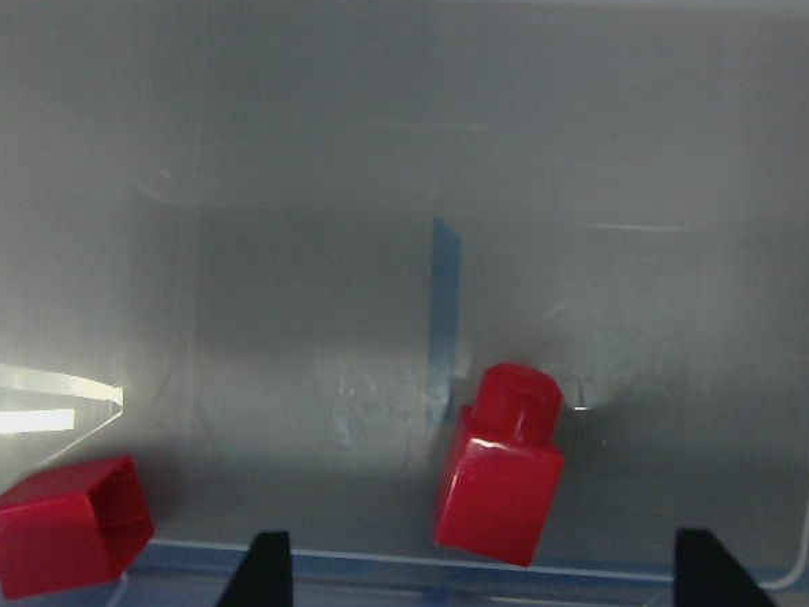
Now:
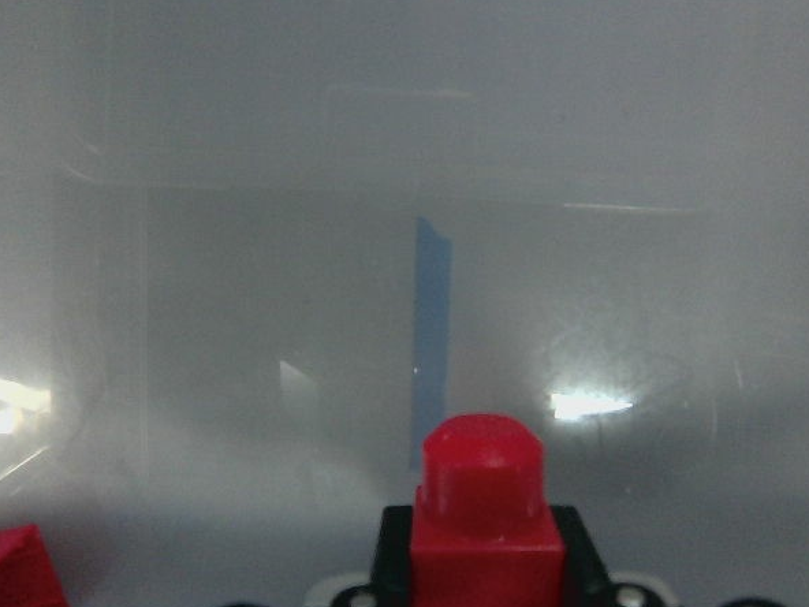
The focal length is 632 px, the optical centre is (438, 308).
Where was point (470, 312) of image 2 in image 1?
[476, 293]
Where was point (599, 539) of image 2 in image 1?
[581, 484]
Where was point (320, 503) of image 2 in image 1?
[353, 447]
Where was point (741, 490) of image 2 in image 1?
[702, 447]
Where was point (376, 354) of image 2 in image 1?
[400, 326]
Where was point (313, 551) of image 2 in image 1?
[347, 486]
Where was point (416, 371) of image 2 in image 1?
[431, 340]
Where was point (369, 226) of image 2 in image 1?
[396, 223]
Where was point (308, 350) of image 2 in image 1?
[346, 322]
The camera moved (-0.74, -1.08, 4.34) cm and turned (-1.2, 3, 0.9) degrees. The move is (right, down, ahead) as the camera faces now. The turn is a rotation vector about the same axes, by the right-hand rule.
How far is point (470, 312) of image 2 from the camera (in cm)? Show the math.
In image 1: (476, 293)
Lens distortion: small
Without the rotation = (476, 293) rotated by (1.2, -3, -0.9) degrees = (443, 279)
Disparity in y = 279 − 312 = -33 px
Pixels from centre = 279 − 308 = -29 px
Depth = (focal length × move down − pixels from centre × move ahead) / disparity = (632 × (-1.08) − (-29) × 4.34) / (-33) = (-682.56 − (-125.86)) / (-33) = -556.7 / (-33) = 16.9 cm
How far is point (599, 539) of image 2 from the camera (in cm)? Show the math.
In image 1: (581, 484)
Lens distortion: small
Without the rotation = (581, 484) rotated by (1.2, -3, -0.9) degrees = (548, 466)
Disparity in y = 466 − 539 = -73 px
Pixels from centre = 466 − 308 = 158 px
Depth = (focal length × move down − pixels from centre × move ahead) / disparity = (632 × (-1.08) − 158 × 4.34) / (-73) = (-682.56 − 685.72) / (-73) = -1368.28 / (-73) = 18.7 cm
